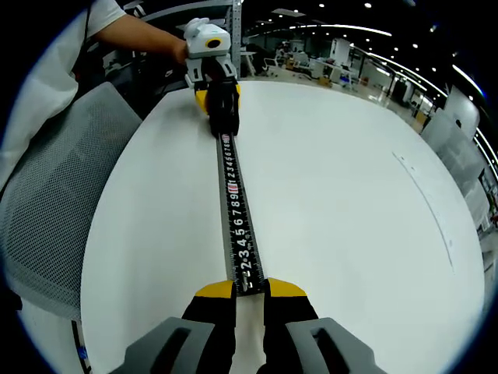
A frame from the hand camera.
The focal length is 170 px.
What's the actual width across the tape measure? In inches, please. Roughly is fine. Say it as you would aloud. one inch
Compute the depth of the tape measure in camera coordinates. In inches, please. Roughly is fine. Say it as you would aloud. four inches
